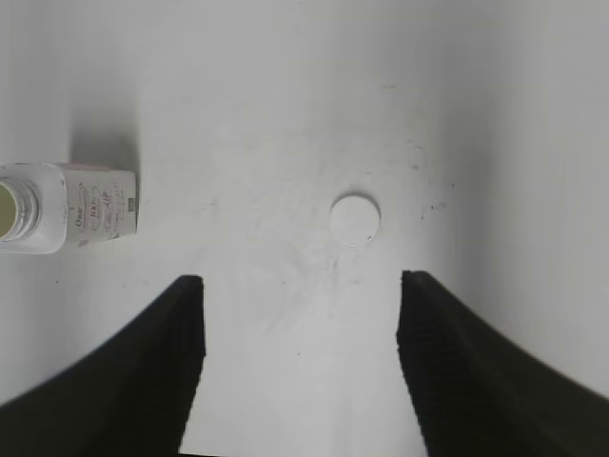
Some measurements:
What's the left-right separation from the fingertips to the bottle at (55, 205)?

Left 148mm

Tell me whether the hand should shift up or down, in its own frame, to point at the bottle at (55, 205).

Down

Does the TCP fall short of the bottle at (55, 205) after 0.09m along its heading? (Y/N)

Y

